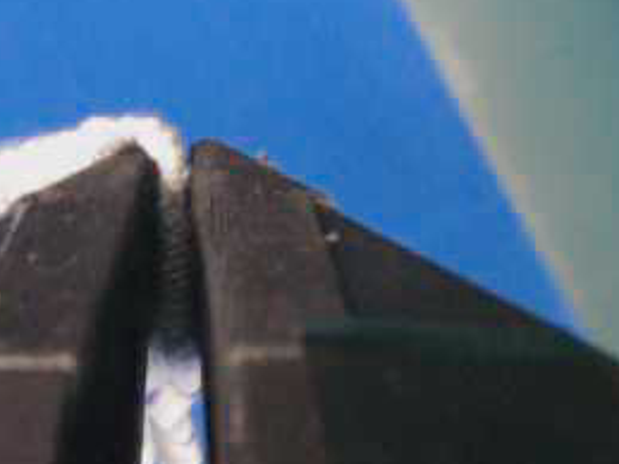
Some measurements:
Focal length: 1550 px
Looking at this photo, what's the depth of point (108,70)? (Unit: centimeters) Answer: roughly 33.7 cm
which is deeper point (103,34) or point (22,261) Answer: point (103,34)
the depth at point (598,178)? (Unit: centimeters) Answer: roughly 33.9 cm
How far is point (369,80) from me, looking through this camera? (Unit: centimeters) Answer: roughly 35.1 cm
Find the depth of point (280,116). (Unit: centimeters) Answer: roughly 34.3 cm
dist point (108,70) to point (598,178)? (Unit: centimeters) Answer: roughly 10.8 cm
